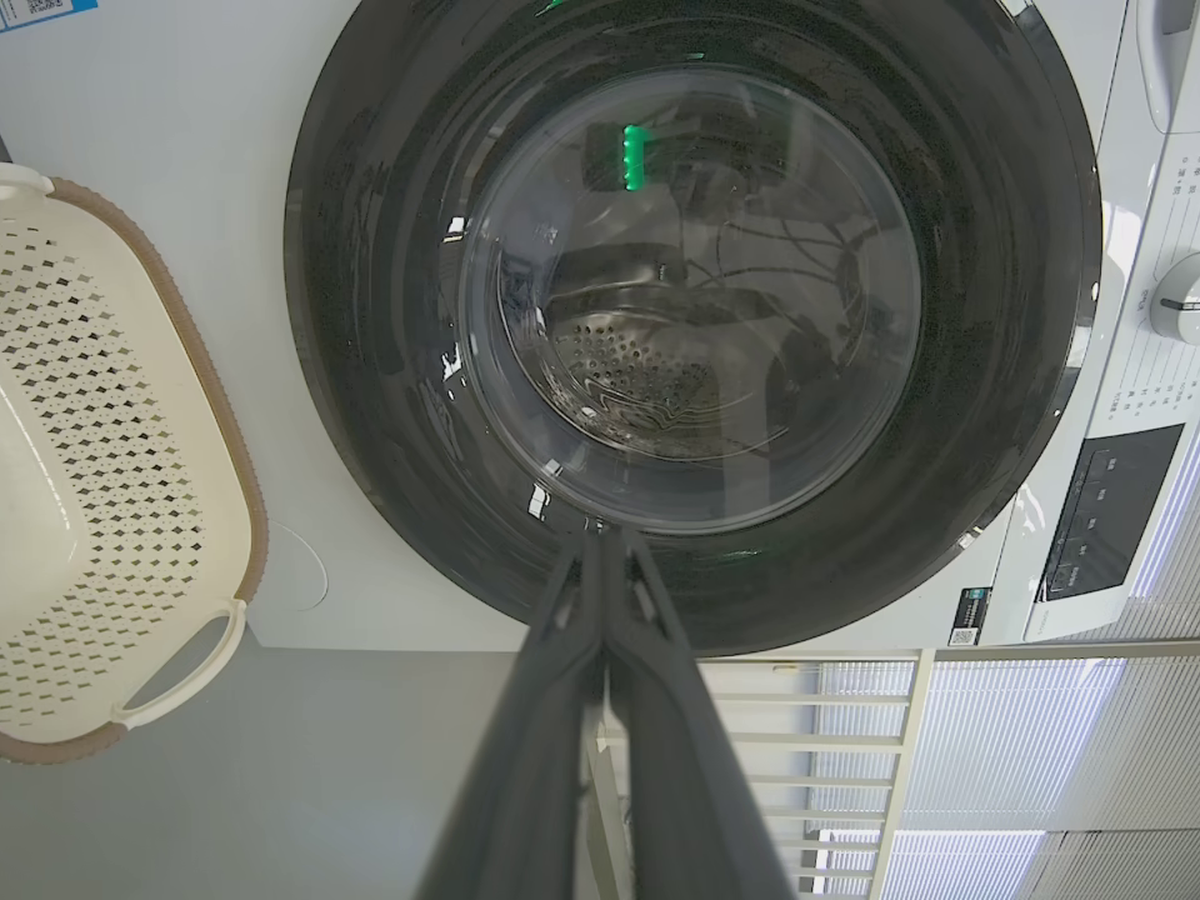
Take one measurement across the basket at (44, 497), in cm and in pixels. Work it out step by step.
Real size ≈ 29.0 cm
Edge pixels: (44, 178), (44, 761)
Size in the image = 761 - 178 = 583 px
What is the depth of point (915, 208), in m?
0.329
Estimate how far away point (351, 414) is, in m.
0.375
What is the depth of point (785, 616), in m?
0.416
